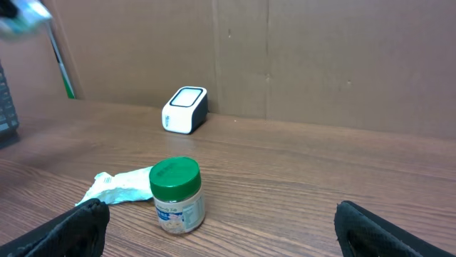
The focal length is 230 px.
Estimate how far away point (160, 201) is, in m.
0.288
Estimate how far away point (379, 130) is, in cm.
54.9
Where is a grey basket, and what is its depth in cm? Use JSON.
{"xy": [11, 118], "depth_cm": 57.0}
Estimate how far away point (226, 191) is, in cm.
38.4
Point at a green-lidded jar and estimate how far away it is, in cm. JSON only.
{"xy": [174, 175], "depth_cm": 29.2}
